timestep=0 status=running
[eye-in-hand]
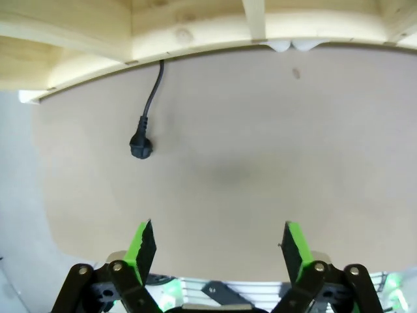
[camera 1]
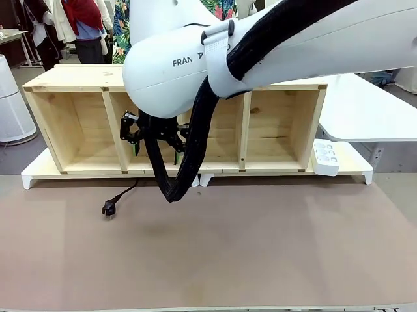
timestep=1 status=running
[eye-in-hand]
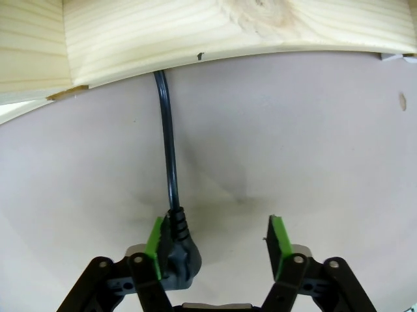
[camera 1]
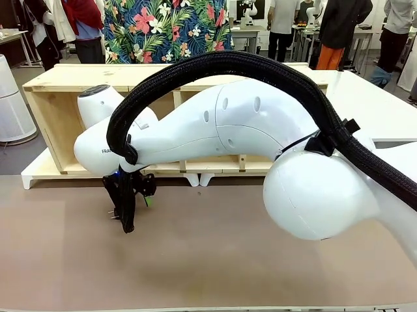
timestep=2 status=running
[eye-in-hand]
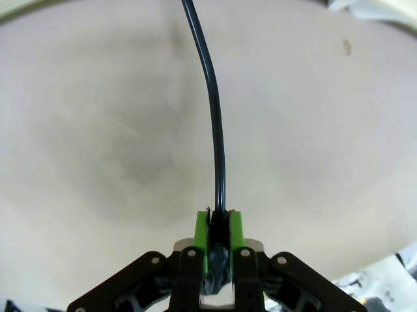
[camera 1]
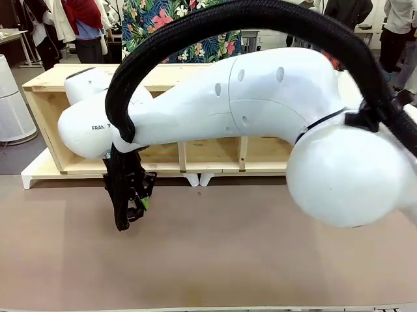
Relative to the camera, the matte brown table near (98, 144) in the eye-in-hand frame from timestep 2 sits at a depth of 18.9 cm.
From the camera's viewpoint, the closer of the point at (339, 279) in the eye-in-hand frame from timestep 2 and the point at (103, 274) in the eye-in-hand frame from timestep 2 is the point at (103, 274) in the eye-in-hand frame from timestep 2.
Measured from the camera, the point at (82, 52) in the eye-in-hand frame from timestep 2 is 15.6 cm away.
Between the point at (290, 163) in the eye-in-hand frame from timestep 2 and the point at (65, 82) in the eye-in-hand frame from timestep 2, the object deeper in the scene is the point at (290, 163) in the eye-in-hand frame from timestep 2.
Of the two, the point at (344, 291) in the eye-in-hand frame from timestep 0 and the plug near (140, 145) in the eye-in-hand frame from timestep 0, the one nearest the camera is the point at (344, 291) in the eye-in-hand frame from timestep 0.
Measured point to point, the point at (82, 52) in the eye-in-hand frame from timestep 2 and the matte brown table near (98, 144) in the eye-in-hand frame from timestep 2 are 8.0 cm apart.
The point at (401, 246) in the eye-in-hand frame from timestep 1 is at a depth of 19.8 cm.
